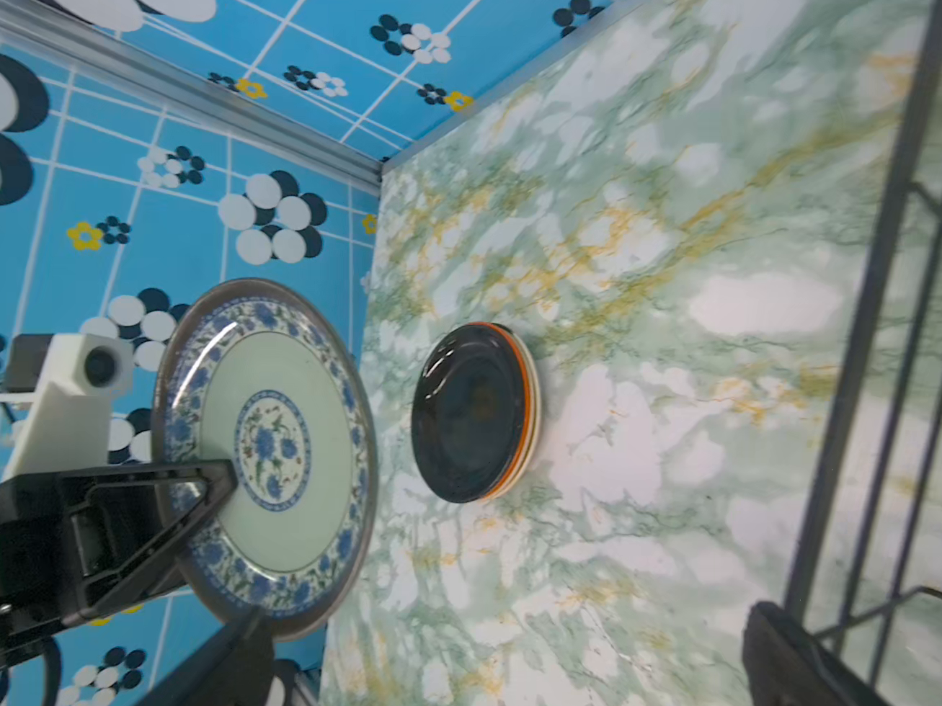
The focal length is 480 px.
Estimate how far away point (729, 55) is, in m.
0.323
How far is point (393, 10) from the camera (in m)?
0.477
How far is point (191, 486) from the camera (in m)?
0.251
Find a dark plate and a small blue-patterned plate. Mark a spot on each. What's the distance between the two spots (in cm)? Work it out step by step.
Dark plate: pixel (469, 395), depth ≈ 44.4 cm
Small blue-patterned plate: pixel (258, 389), depth ≈ 23.5 cm
Difference across the image ≈ 9.5 cm
Depth difference = 44.4 - 23.5 = 20.9 cm
Distance = √(difference across the image² + depth difference²) = √(9.5² + 20.9²) = 23.0 cm
